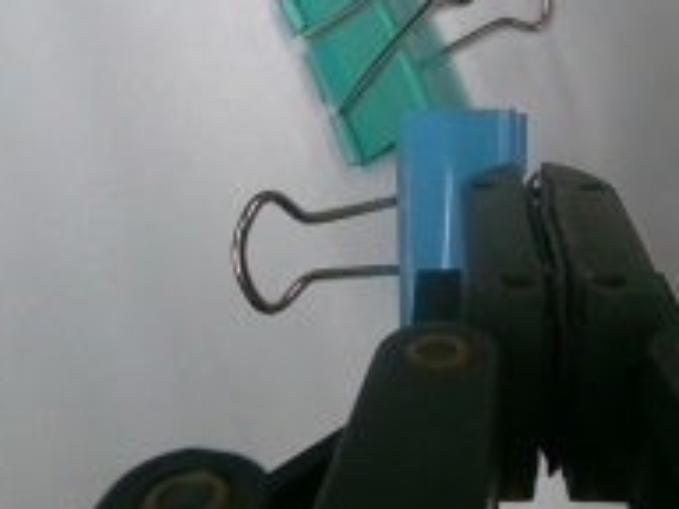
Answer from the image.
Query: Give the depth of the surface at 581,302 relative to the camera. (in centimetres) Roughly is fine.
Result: roughly 8 centimetres
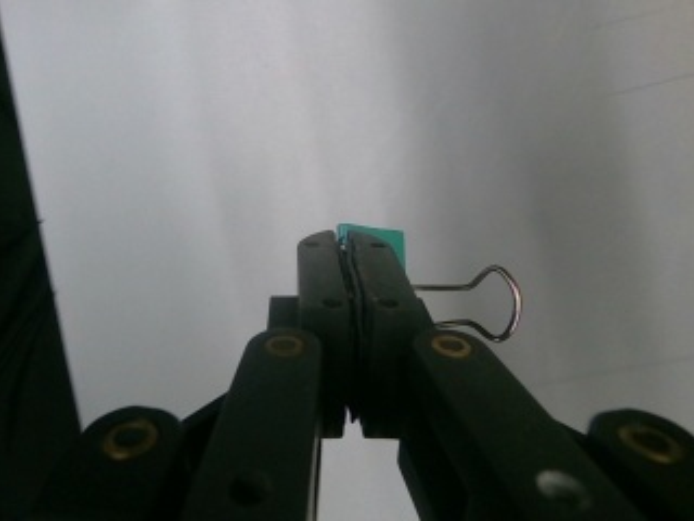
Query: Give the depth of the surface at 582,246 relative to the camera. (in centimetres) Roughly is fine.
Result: roughly 22 centimetres
